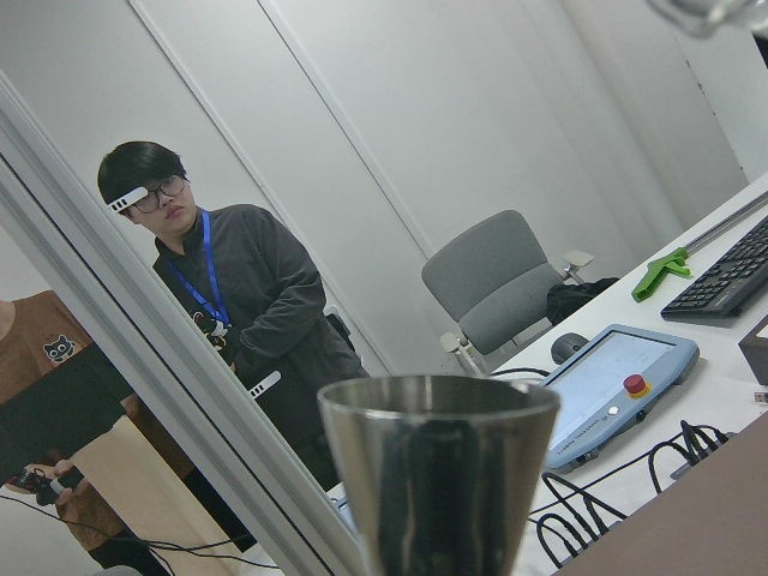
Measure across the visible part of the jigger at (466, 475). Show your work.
Real size ≈ 8.7 cm
Edges: (341, 475), (538, 475)
Size in the image = 538 - 341 = 197 px
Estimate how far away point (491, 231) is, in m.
2.06
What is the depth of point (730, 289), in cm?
91.0
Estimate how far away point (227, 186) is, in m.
2.27
